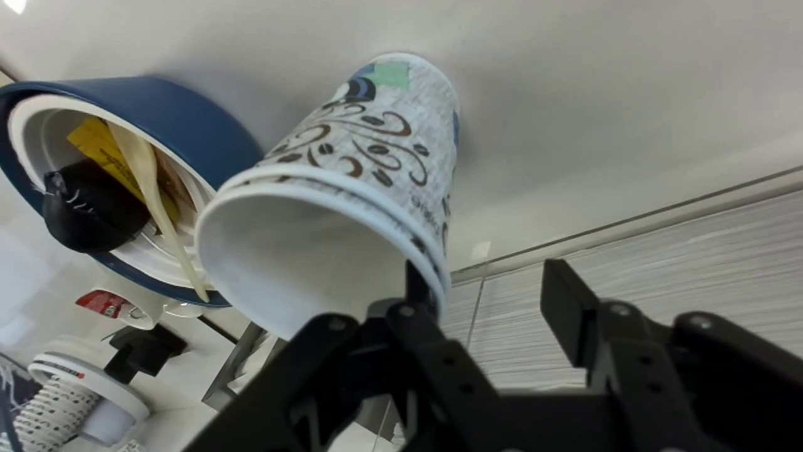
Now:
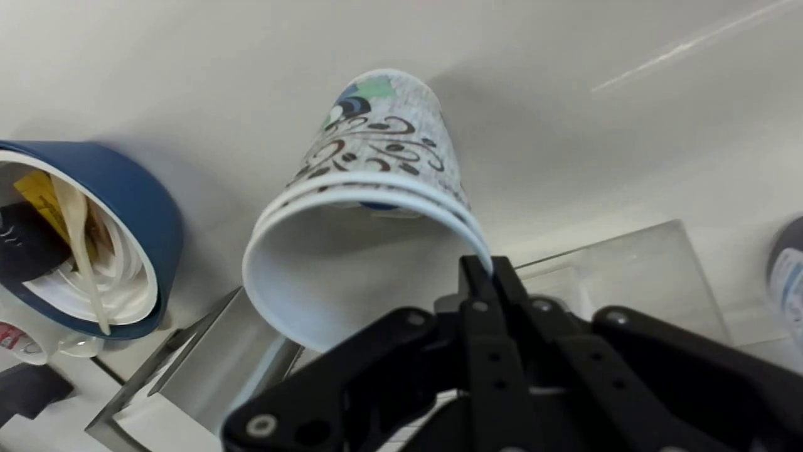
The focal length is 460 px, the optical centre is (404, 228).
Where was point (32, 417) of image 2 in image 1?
[154, 374]
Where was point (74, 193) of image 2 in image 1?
[137, 141]
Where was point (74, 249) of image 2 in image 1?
[151, 209]
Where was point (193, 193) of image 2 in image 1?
[274, 125]
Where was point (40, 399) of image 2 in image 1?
[158, 357]
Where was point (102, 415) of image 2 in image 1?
[217, 382]
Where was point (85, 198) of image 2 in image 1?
[150, 146]
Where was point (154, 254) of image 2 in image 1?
hidden
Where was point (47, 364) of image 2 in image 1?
[157, 324]
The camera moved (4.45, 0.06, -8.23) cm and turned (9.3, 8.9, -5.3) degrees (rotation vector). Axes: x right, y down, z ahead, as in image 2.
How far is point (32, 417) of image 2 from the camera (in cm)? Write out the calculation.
Same point in image 1: (154, 374)
Lens distortion: small
Corrected for the turn = (154, 374) rotated by (-9.3, -8.9, 5.3) degrees = (10, 451)
Shift in y = 451 - 417 = 34 px
Pixels from centre = 451 - 228 = 223 px
Depth = (focal length * move down - pixels from centre * move ahead) / shift = (460 * 0.06 - 223 * (-8.23)) / 34 = (27.6 - (-1835.29)) / 34 = 1862.89 / 34 = 54.8 cm
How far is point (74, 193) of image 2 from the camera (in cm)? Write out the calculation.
Same point in image 1: (137, 141)
Lens distortion: small
Corrected for the turn = (137, 141) rotated by (-9.3, -8.9, 5.3) degrees = (46, 182)
Shift in x = 46 - 74 = -28 px
Pixels from centre = 46 - 404 = -358 px
Depth = (focal length * move right - pixels from centre * move ahead) / shift = (460 * 4.45 - (-358) * (-8.23)) / (-28) = (2047 - 2946.34) / (-28) = -899.34 / (-28) = 32.1 cm
